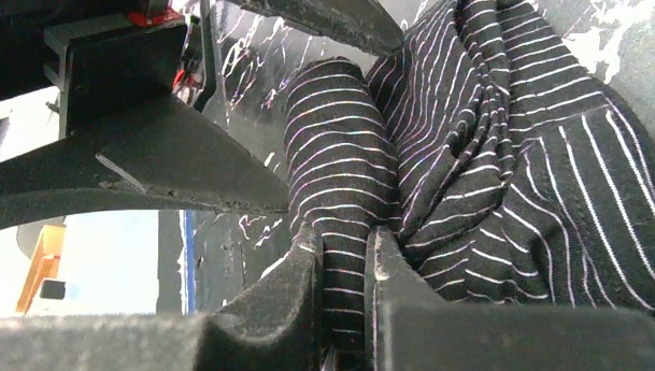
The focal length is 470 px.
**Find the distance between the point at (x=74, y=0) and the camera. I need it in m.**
0.158

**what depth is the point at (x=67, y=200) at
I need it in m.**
0.172

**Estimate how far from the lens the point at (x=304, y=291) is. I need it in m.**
0.090

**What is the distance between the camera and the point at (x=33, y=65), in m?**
0.170

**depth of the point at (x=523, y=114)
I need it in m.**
0.116

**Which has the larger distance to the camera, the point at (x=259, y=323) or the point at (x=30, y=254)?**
point at (x=30, y=254)

